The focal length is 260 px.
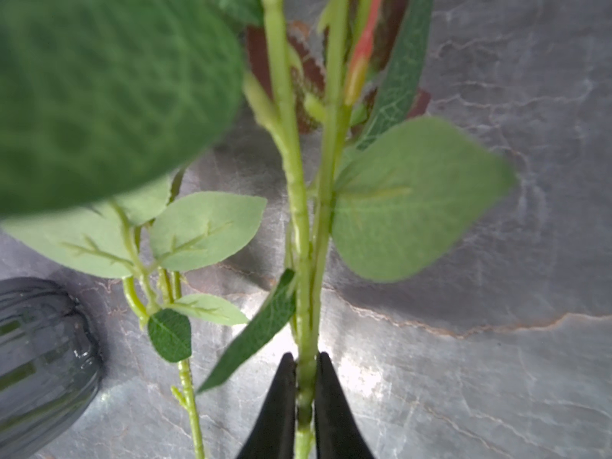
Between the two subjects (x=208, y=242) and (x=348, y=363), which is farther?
(x=348, y=363)

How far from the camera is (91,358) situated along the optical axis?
0.544 feet

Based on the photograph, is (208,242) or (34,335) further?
(34,335)

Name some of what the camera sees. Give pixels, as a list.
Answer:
- blue flower stem (300, 238)

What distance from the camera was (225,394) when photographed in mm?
144

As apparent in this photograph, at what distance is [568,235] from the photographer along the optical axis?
81 mm

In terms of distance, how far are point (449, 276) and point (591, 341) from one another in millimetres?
44

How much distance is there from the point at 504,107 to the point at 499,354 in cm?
7.8

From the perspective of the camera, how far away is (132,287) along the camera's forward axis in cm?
9.7

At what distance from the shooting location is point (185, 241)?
0.08 metres

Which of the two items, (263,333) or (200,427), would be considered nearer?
(263,333)

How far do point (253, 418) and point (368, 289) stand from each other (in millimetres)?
98

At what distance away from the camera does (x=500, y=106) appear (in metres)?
0.08

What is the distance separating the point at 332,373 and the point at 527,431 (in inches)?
3.04

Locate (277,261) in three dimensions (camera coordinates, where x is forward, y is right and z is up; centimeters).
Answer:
(11.6, -1.3, -1.3)

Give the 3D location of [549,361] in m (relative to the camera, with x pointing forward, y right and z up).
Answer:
(0.089, 0.082, -0.042)

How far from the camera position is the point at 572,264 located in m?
0.08

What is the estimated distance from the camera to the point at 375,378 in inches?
4.40
